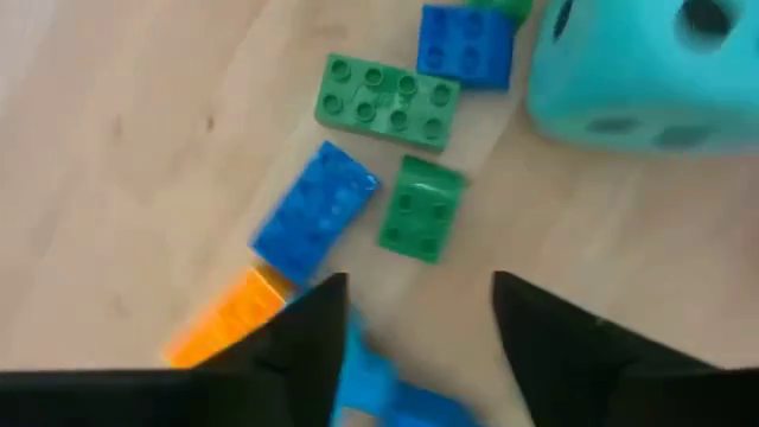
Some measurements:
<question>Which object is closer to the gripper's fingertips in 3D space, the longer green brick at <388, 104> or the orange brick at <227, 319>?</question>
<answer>The longer green brick.</answer>
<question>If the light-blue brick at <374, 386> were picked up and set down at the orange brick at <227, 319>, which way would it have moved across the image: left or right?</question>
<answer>Left.</answer>
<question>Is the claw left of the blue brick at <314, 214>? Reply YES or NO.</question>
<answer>NO.</answer>
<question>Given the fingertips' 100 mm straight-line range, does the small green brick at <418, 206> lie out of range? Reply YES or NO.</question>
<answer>NO.</answer>
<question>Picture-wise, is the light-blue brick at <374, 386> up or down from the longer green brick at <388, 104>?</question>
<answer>Down.</answer>
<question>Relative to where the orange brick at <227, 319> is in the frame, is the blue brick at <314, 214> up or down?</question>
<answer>Up.</answer>
